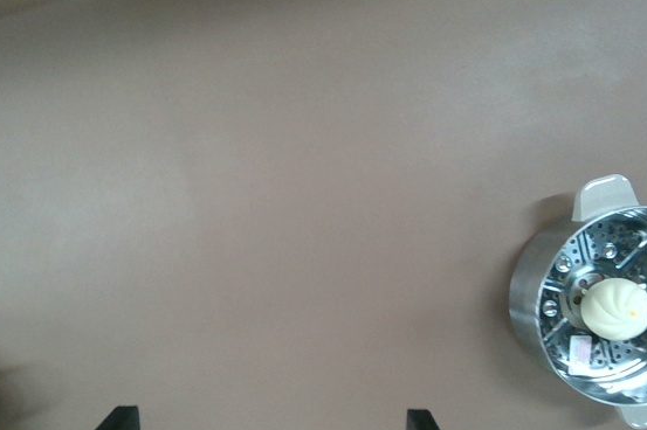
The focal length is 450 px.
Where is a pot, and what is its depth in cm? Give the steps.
Position in the image: (593, 289)
Opposite edges: (594, 180), (594, 399)
Size in the image = 399 - 180 = 219 px
Physical size ~ 27.3 cm
Distance from the camera = focal length * physical size / size in the image = 450 * 27.3 / 219 = 56.1 cm
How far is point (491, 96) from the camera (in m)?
0.569
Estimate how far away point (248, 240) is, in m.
0.586
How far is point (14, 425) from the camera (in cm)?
61.3
